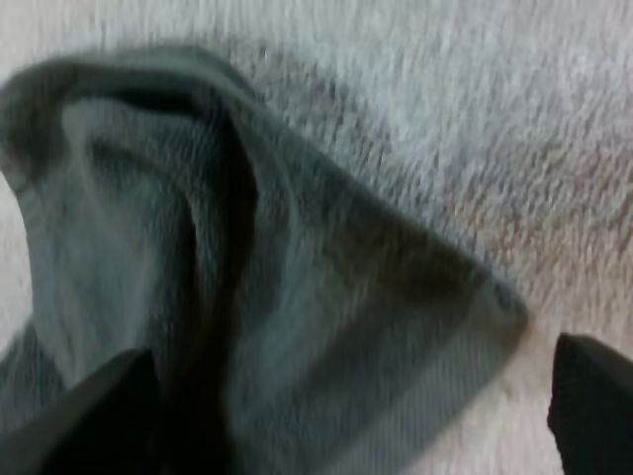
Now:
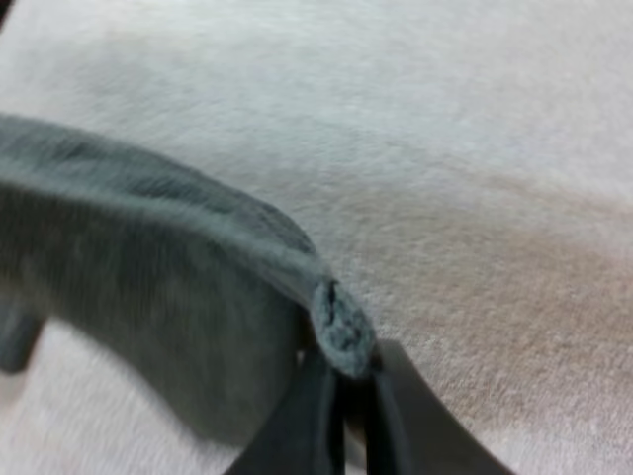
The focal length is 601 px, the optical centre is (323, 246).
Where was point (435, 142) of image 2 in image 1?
out of view
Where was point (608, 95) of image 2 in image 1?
out of view
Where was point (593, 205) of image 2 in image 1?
out of view
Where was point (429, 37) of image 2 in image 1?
out of view
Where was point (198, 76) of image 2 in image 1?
out of view
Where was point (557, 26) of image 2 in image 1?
out of view
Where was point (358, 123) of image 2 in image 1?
out of view
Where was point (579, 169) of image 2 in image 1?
out of view
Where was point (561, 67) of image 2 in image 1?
out of view
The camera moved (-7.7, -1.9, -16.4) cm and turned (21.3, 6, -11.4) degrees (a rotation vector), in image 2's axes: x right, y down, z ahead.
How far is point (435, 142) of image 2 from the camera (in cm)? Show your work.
Same point in image 1: out of view, so can't triangulate
Depth ≈ 41.4 cm
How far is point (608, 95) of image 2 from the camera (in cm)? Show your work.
Same point in image 1: out of view, so can't triangulate
Depth ≈ 37.6 cm
